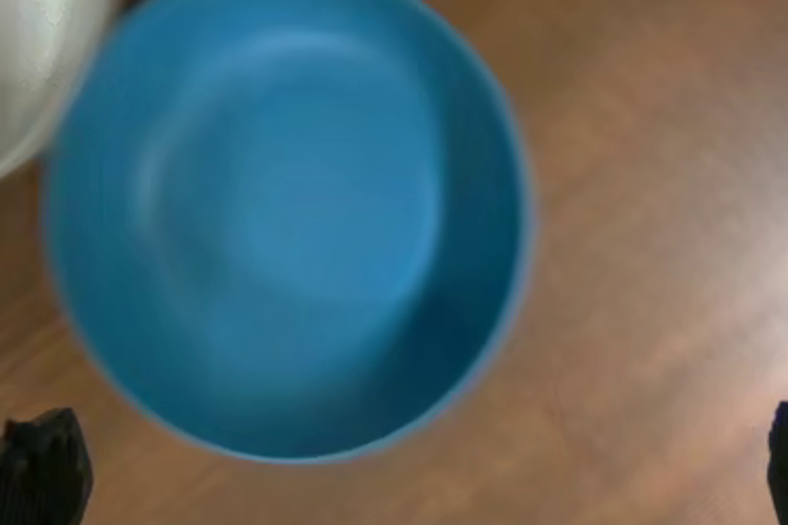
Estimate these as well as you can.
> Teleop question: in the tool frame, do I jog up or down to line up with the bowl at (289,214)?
down
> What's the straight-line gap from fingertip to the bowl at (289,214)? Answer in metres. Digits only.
0.232
